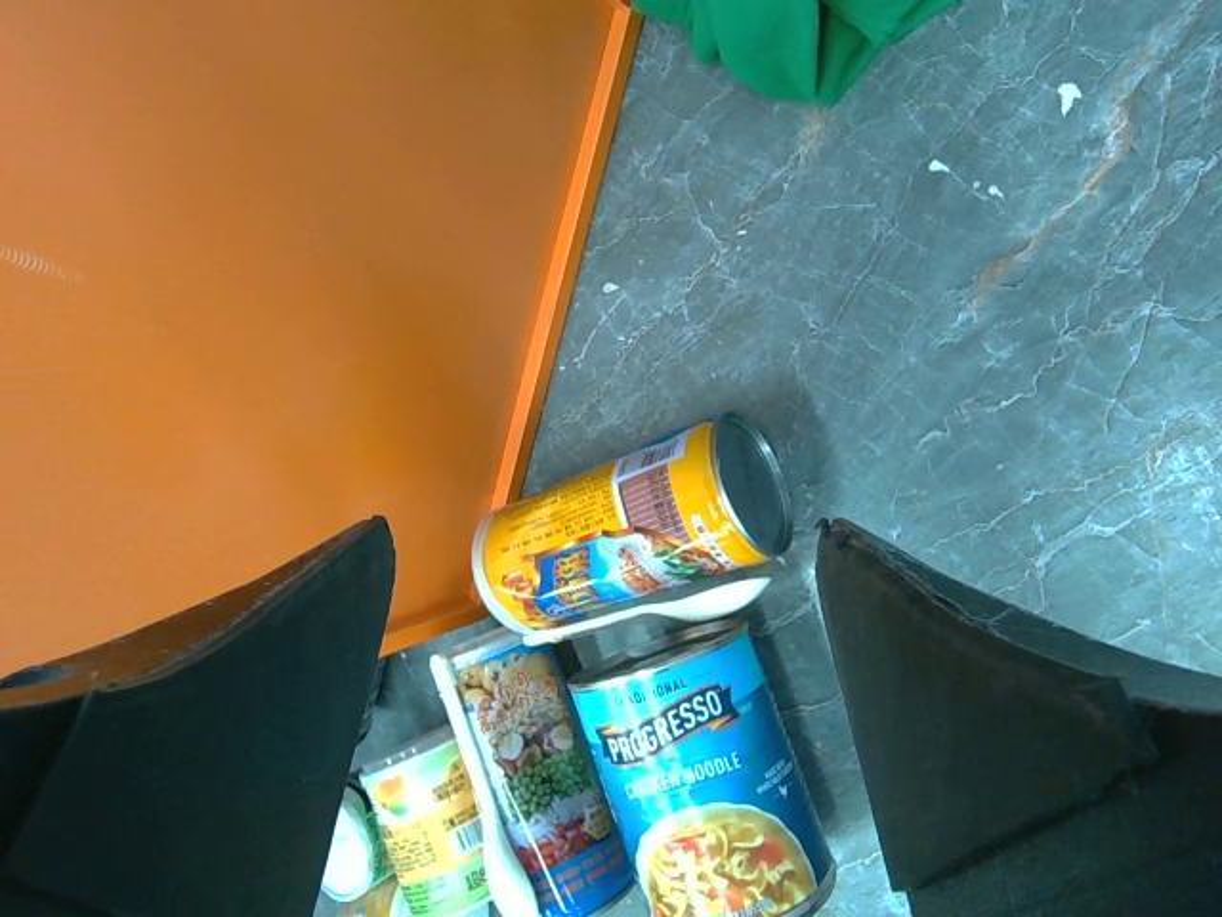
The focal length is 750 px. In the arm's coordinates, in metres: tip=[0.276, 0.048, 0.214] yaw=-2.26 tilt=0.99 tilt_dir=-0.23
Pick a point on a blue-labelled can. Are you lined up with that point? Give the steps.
Blue-labelled can: pixel (562, 831)
Where the gripper would land if lowered vertically: (872, 484)
Offset right in the picture ~ -0.133 m
Offset up in the picture ~ -0.172 m
Picture right, in the arm's axes = (cos(yaw), sin(yaw)) = (cos(-2.26), sin(-2.26)) = (-0.636, -0.772)
Picture up, in the arm's axes = (-sin(yaw), cos(yaw)) = (0.772, -0.636)
Move = offset right * picture right + offset up * picture up = -0.133 * (-0.636, -0.772) + (-0.172) * (0.772, -0.636) = (-0.048, 0.212) m
Goal = tip + move = (0.276, 0.048) + (-0.048, 0.212) = (0.228, 0.260) m
Distance to move = sqrt((-0.048)**2 + 0.212**2) = 0.217 m
Lined up (within 0.02 m)? 0.217 >= 0.02, so no
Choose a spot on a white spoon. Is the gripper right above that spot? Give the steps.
White spoon: pixel (510, 889)
Where the gripper would land if lowered vertically: (872, 484)
Offset right in the picture ~ -0.145 m
Offset up in the picture ~ -0.192 m
Picture right, in the arm's axes = (cos(yaw), sin(yaw)) = (cos(-2.26), sin(-2.26)) = (-0.636, -0.772)
Picture up, in the arm's axes = (-sin(yaw), cos(yaw)) = (0.772, -0.636)
Move = offset right * picture right + offset up * picture up = -0.145 * (-0.636, -0.772) + (-0.192) * (0.772, -0.636) = (-0.056, 0.234) m
Goal = tip + move = (0.276, 0.048) + (-0.056, 0.234) = (0.220, 0.282) m
Distance to move = sqrt((-0.056)**2 + 0.234**2) = 0.241 m
Lined up (within 0.02 m)? 0.241 >= 0.02, so no
